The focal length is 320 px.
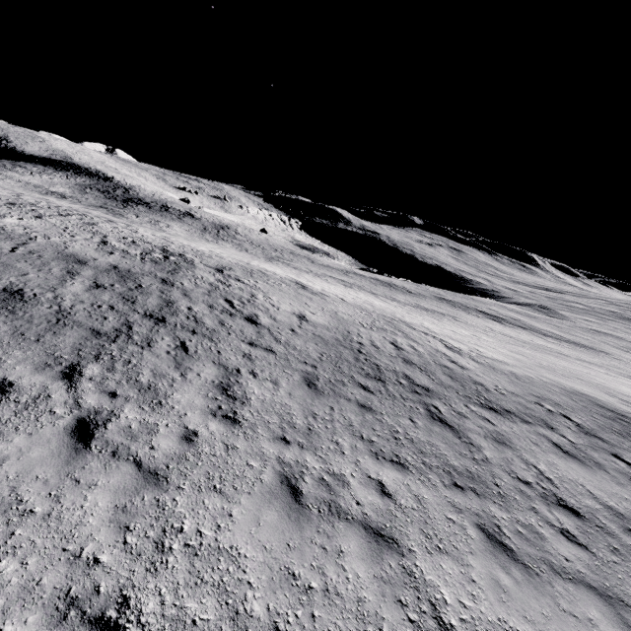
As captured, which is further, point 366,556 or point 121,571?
point 366,556

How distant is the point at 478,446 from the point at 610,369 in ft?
106

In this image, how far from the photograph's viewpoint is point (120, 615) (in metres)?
3.68

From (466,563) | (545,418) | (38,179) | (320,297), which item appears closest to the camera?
(466,563)

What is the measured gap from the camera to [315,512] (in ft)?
18.6

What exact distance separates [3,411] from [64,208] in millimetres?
28259

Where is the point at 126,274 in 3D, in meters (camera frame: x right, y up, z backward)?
(-8.93, 1.94, -14.93)

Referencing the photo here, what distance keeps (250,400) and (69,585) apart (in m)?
4.82

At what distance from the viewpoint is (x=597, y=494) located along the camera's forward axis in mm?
8195

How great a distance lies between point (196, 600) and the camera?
3992 millimetres

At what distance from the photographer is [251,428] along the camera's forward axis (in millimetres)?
7391

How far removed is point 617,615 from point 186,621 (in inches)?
268

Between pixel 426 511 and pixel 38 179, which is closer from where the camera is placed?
pixel 426 511

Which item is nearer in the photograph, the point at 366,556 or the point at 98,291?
the point at 366,556

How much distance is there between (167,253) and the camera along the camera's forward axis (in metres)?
21.1

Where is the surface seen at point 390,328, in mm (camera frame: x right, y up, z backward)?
(4467, -788, -18688)

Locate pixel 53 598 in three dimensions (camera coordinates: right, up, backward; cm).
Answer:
(-304, -330, -367)

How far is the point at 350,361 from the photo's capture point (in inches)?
484

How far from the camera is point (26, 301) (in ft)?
33.8

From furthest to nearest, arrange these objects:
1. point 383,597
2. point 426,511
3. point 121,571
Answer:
point 426,511 > point 383,597 > point 121,571

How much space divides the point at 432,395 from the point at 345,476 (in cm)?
579

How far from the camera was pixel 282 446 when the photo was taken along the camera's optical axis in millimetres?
7082

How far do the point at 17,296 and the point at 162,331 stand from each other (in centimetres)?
484
